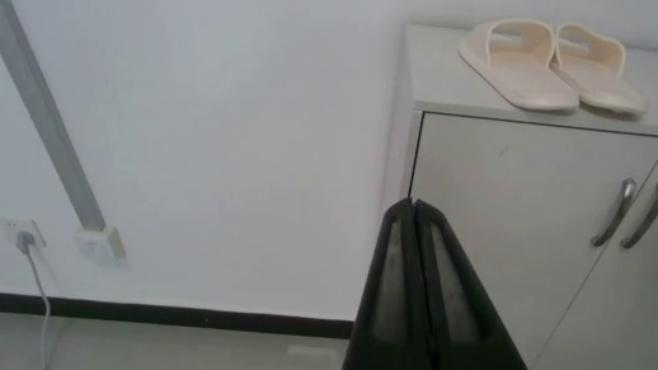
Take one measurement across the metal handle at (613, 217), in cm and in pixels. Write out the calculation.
True size ≈ 7.8 cm
Opposite edges: (598, 245), (634, 181)
Apparent size = √((634 - 598)² + (245 - 181)²) = 73 px
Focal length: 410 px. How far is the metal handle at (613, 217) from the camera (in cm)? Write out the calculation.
Distance from the camera = focal length × true size / apparent size = 410 × 7.8 / 73 = 43.8 cm
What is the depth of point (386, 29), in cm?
56.4
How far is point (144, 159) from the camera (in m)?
0.68
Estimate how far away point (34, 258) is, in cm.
81.8
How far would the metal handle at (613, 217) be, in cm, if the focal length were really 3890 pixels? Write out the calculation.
Distance from the camera = focal length × true size / apparent size = 3890 × 7.8 / 73 = 415.6 cm
